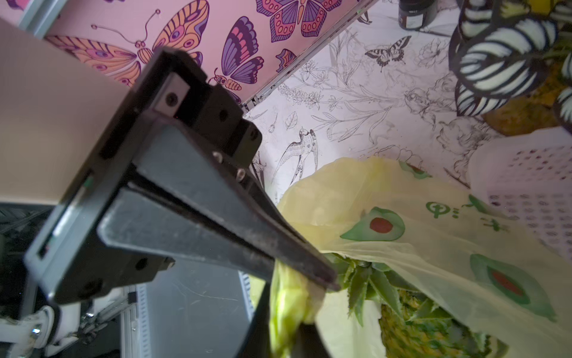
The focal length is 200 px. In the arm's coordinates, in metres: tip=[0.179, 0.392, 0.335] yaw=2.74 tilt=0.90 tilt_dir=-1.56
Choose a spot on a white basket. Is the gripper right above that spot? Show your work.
White basket: pixel (519, 168)
Going straight down, the gripper lands at: (363, 262)
Gap right in the image: about 0.217 m
Gap up in the image: about 0.116 m
Image right, in the arm's axes = (cos(yaw), sin(yaw)) = (cos(2.74), sin(2.74)) = (-0.920, 0.391)
Image up, in the arm's axes = (-sin(yaw), cos(yaw)) = (-0.391, -0.920)
Move = gap right * image right + gap up * image up = 0.217 * (-0.920, 0.391) + 0.116 * (-0.391, -0.920) = (-0.245, -0.022) m
New position = tip + move = (0.179, 0.392) + (-0.245, -0.022) = (-0.066, 0.370) m
Length of the move = sqrt((-0.245)^2 + (-0.022)^2) = 0.246 m
Lined up (within 0.02 m)? 0.246 >= 0.02, so no
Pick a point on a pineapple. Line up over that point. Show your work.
Pineapple: pixel (421, 332)
Going straight down, the gripper lands at: (363, 262)
Gap right in the image: about 0.066 m
Gap up in the image: about -0.058 m
Image right, in the arm's axes = (cos(yaw), sin(yaw)) = (cos(2.74), sin(2.74)) = (-0.920, 0.391)
Image up, in the arm's axes = (-sin(yaw), cos(yaw)) = (-0.391, -0.920)
Move = gap right * image right + gap up * image up = 0.066 * (-0.920, 0.391) + (-0.058) * (-0.391, -0.920) = (-0.038, 0.079) m
New position = tip + move = (0.179, 0.392) + (-0.038, 0.079) = (0.141, 0.471) m
Length of the move = sqrt((-0.038)^2 + 0.079^2) = 0.088 m
Lined up already (within 0.02 m)? 0.088 >= 0.02, so no
